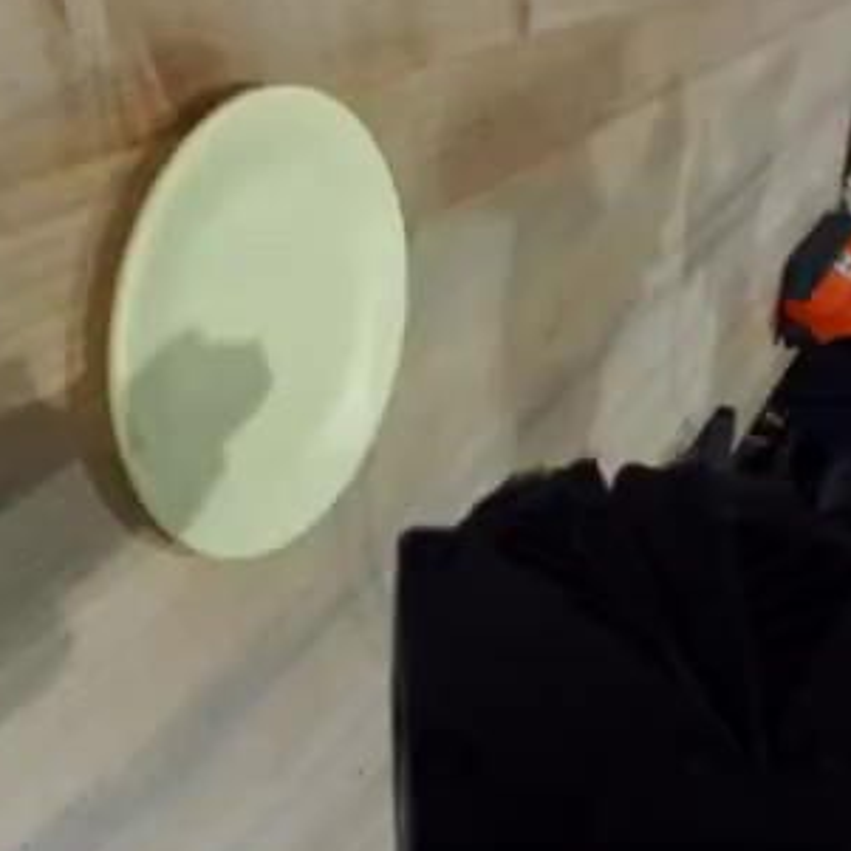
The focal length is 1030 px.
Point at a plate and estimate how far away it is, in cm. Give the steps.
Pixel: (261, 318)
Edge pixels: (230, 557), (285, 86)
Span in pixels = sqrt((285 - 230)^2 + (557 - 86)^2) = 474 px
Physical span ≈ 11.5 cm
Distance = focal length * physical span / span in pixels = 1030 * 11.5 / 474 = 25.0 cm
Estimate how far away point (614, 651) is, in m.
0.143
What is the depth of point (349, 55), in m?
0.268
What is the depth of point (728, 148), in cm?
61.5
